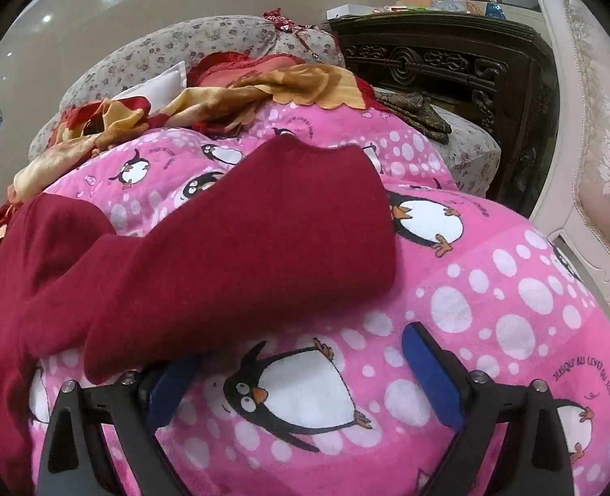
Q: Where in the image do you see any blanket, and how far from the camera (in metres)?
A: x=488, y=308, 0.089m
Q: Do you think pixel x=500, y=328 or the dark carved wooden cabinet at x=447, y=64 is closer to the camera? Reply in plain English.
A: Of pixel x=500, y=328 and the dark carved wooden cabinet at x=447, y=64, nearest the camera position is pixel x=500, y=328.
